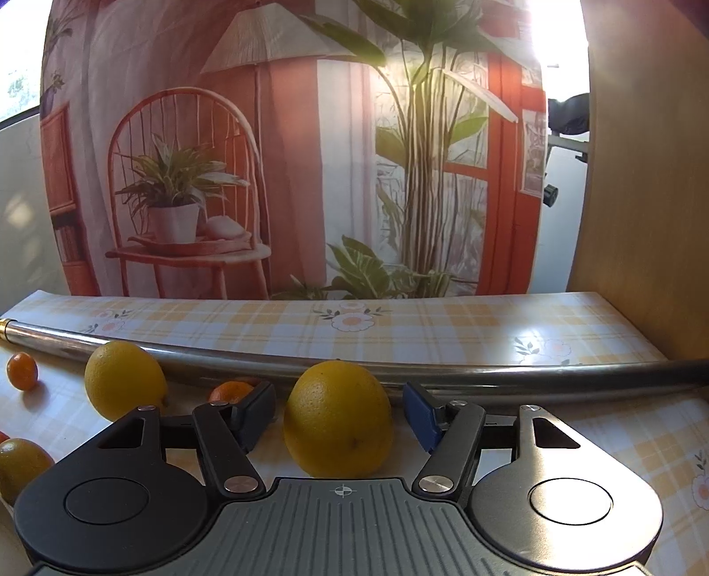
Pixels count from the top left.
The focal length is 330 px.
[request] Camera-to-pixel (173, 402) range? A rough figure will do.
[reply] 20 centimetres
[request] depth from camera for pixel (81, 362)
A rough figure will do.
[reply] 23 centimetres
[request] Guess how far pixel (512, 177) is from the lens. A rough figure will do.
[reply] 46 centimetres
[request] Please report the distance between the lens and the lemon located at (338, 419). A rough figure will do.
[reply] 13 centimetres
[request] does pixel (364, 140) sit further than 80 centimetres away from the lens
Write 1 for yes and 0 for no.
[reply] 0
